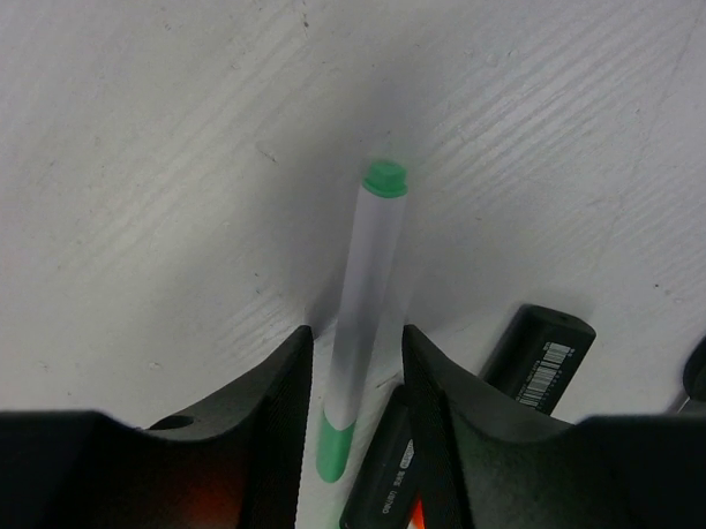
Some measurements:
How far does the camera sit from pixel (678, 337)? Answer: About 14.8 cm.
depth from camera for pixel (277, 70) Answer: Approximately 11.6 cm.
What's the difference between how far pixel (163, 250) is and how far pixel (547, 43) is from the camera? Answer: Pixel (163, 250) is 2.9 cm farther back.
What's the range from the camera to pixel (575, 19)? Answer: It's 10.8 cm away.
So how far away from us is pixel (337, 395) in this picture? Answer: Maybe 15.6 cm.
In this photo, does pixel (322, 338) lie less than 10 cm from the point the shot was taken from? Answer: no
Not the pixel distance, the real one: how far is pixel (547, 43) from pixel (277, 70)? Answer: Straight line: 6.7 cm.
